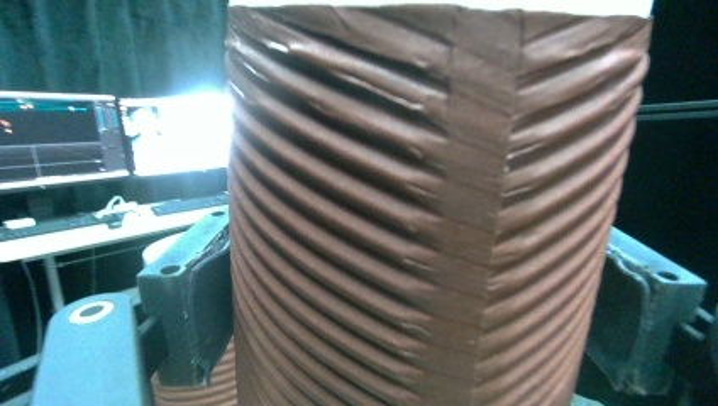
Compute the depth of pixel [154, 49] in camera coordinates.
1.86 m
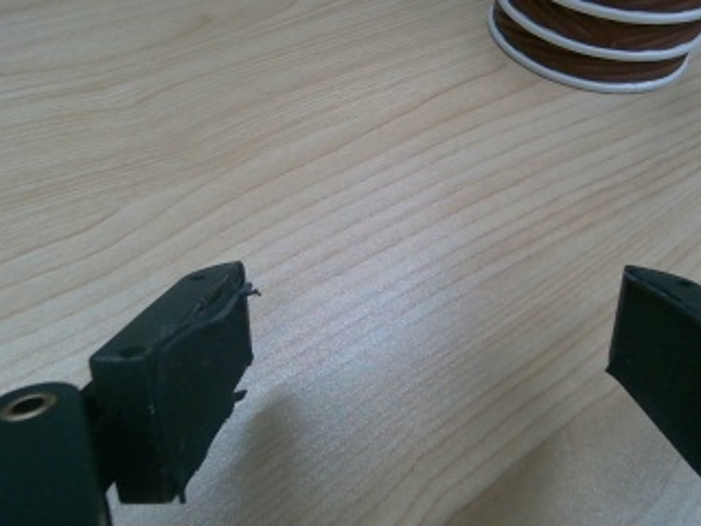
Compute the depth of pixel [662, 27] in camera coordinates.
0.16 m
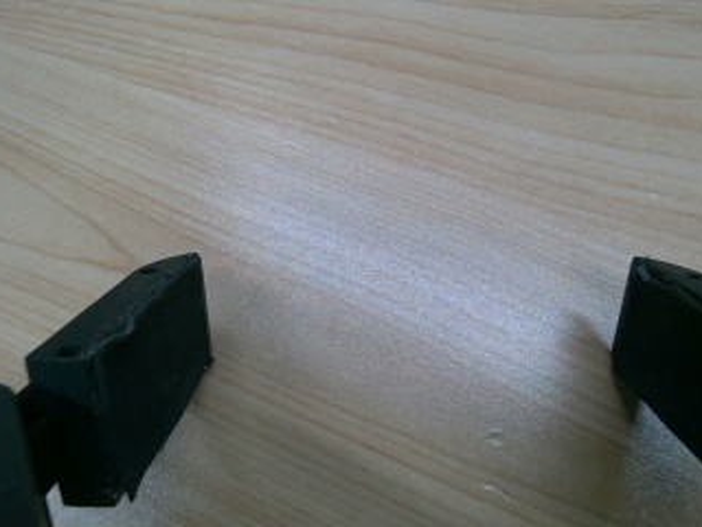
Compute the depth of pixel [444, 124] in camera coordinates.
0.13 m
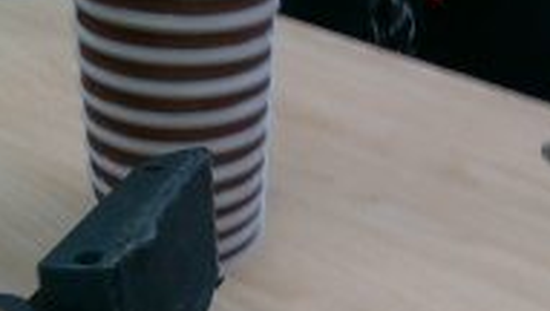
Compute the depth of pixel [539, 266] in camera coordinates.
0.33 m
